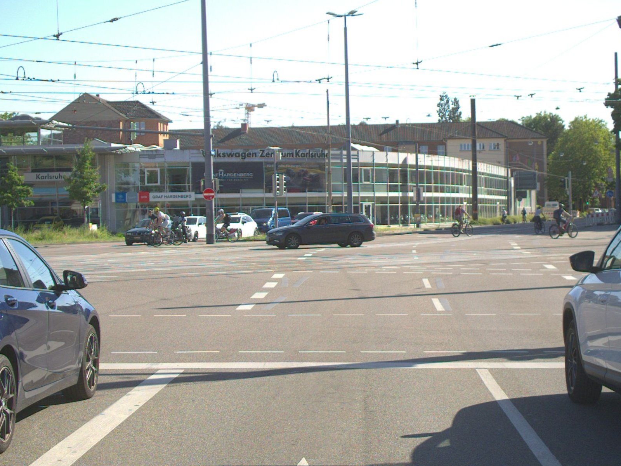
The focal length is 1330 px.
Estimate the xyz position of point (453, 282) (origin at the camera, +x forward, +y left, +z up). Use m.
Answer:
(29.18, -3.12, -1.08)

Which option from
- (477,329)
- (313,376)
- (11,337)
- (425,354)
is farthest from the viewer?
(477,329)

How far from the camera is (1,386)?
320 inches

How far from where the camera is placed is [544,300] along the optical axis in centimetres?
2453

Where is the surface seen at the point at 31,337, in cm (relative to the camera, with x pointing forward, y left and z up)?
(843, 177, -66)

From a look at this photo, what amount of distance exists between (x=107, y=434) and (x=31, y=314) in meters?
1.09

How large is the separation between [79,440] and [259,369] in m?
4.38

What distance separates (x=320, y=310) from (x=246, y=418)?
11455 mm

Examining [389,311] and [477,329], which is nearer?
[477,329]

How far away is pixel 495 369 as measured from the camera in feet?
44.7

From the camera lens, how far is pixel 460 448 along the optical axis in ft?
29.6

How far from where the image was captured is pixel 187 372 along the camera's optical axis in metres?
13.1

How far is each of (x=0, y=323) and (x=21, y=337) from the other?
255mm

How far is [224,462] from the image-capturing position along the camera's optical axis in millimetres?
8433

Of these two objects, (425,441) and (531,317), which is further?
(531,317)

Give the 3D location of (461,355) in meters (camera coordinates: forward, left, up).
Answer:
(15.02, -1.70, -1.37)

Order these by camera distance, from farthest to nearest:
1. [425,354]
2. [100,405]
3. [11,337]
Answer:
[425,354], [100,405], [11,337]

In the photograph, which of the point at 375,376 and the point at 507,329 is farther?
the point at 507,329

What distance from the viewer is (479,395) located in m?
11.6

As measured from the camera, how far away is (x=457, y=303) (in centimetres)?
2355

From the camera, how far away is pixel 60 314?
9.56m

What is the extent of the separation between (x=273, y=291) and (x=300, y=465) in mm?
18550

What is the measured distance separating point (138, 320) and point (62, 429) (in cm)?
1013
